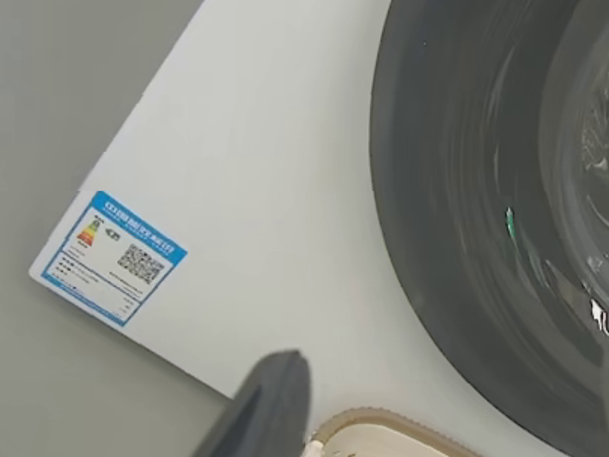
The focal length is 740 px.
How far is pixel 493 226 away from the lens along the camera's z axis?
0.394 meters

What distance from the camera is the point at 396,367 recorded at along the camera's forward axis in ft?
1.706

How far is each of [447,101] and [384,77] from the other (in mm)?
32

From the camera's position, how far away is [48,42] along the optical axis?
0.722 meters

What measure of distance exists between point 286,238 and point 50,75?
342mm

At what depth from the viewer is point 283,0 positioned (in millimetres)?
377

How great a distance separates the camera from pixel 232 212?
1.539 feet

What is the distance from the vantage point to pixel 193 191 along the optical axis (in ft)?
1.532

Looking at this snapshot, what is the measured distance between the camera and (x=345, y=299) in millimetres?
491

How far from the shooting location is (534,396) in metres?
0.450

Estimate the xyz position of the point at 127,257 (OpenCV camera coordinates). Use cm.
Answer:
(-11.2, 1.9, 51.8)

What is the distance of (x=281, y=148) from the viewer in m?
0.430

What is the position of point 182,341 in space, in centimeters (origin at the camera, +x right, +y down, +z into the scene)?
(-8.5, 8.1, 56.1)

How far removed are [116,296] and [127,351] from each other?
0.216 ft

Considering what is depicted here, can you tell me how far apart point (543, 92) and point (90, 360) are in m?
0.382

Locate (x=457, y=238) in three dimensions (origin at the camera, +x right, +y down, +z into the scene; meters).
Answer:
(0.082, 0.005, 0.400)

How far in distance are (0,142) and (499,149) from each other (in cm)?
42.9
